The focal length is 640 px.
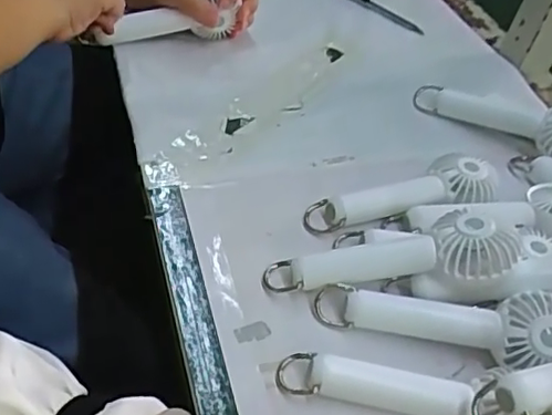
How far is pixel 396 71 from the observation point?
0.674 meters

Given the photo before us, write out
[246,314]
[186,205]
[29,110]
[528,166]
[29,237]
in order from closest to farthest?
[246,314]
[186,205]
[528,166]
[29,237]
[29,110]

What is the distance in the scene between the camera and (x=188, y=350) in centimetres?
40.1

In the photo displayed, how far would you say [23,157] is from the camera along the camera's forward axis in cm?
82.4

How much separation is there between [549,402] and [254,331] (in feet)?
0.570

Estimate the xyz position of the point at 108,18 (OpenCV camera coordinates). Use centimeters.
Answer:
(-14.3, -16.2, 53.9)

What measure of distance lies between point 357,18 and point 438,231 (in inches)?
15.11

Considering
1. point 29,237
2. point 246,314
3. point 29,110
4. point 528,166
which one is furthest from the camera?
point 29,110

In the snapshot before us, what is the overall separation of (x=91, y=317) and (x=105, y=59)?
35.3 cm

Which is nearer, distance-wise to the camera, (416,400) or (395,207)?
(416,400)

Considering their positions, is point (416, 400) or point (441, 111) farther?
point (441, 111)

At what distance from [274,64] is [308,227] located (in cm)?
22.7

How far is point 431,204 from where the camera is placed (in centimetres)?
50.8

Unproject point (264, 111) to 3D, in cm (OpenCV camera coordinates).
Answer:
(-1.1, -8.8, 58.7)

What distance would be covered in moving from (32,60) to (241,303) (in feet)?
1.685

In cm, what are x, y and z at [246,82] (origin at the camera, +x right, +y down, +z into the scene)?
(-2.9, -11.9, 60.9)

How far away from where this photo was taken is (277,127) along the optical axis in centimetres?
57.7

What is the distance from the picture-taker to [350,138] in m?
0.579

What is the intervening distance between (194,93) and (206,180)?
0.110 meters

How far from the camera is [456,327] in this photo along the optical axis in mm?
419

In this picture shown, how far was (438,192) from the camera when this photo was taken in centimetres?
51.5

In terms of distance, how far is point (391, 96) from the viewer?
25.24 inches

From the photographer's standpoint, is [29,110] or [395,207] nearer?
[395,207]
